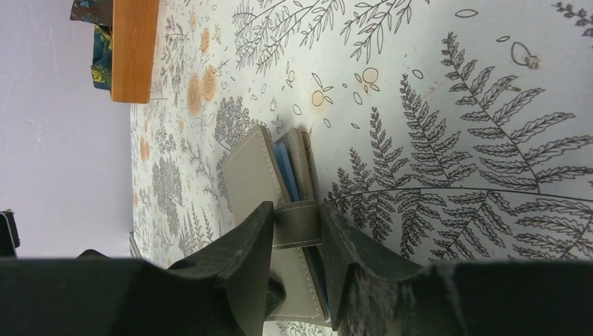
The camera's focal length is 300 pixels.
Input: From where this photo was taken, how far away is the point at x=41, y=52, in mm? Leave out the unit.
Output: 528
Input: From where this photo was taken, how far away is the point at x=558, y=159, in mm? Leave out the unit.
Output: 79
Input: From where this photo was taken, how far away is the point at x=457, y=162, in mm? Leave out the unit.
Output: 100
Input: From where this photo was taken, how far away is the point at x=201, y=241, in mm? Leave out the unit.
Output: 304
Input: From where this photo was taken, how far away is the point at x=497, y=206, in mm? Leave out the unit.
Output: 91
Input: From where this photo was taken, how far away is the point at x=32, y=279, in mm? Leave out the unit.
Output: 32
